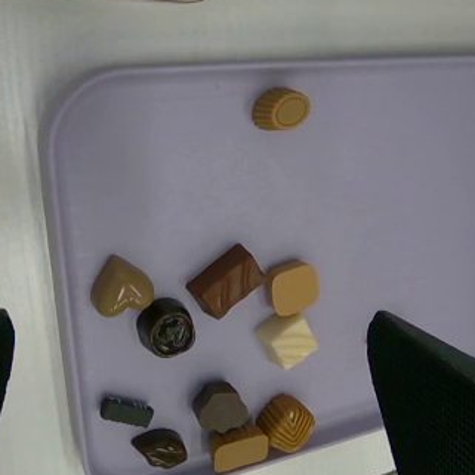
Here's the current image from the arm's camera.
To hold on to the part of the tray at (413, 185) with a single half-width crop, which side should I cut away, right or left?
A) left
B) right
A
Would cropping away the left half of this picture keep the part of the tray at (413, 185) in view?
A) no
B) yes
B
